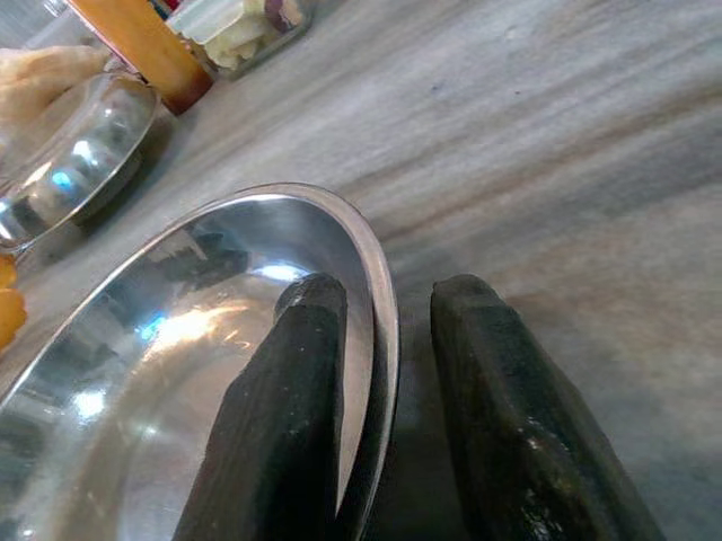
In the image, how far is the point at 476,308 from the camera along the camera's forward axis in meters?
0.081

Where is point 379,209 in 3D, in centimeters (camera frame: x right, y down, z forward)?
(0.5, -2.0, 16.2)

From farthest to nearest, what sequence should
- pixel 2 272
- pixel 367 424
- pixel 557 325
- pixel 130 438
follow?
pixel 2 272, pixel 130 438, pixel 557 325, pixel 367 424

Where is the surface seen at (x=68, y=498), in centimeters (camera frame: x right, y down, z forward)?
(-10.0, 7.9, 15.5)

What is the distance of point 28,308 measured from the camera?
1.008ft

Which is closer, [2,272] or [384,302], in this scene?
[384,302]

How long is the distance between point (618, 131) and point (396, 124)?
0.293 ft

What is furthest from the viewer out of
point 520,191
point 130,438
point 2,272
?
point 2,272

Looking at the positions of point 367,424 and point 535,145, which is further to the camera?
point 535,145

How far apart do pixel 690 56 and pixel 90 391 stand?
22.2cm

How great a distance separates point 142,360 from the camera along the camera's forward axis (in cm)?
17.7

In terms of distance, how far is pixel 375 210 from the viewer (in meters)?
0.163

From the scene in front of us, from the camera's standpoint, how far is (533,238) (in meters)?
0.117

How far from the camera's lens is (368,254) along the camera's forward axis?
104 millimetres

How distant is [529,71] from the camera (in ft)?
0.520

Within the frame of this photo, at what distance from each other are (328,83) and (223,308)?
146mm

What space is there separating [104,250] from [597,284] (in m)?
0.301

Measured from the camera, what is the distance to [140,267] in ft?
0.572

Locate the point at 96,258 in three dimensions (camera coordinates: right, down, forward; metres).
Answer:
(-0.175, -0.004, 0.299)

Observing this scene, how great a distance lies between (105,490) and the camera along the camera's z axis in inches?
6.03

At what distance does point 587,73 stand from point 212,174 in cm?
20.7

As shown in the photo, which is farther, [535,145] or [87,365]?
[87,365]

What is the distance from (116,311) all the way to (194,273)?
34 millimetres
